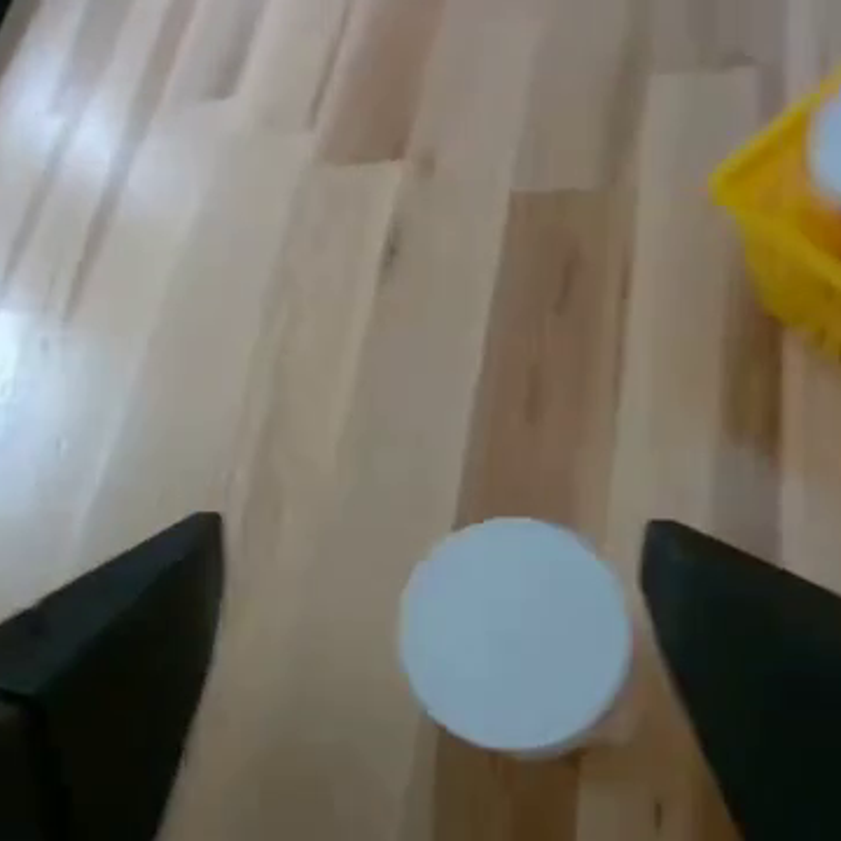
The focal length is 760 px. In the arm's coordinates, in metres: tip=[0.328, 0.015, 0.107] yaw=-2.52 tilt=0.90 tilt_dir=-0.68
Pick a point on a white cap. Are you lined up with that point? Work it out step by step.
White cap: pixel (515, 634)
Going straight down, the gripper lands at: (504, 630)
Error right in the image ≈ 0.002 m
Error up in the image ≈ -0.002 m
Image right, in the arm's axes = (cos(yaw), sin(yaw)) = (cos(-2.52), sin(-2.52)) = (-0.813, -0.582)
Image up, in the arm's axes = (-sin(yaw), cos(yaw)) = (0.582, -0.813)
Move = error right · image right + error up · image up = 0.002 · (-0.813, -0.582) + (-0.002) · (0.582, -0.813) = (-0.003, 0.000) m
Goal = tip + move = (0.328, 0.015) + (-0.003, 0.000) = (0.325, 0.015) m
Length of the move = √((-0.003)² + 0.000²) = 0.003 m
Lined up (within 0.02 m)? 0.003 < 0.02, so yes
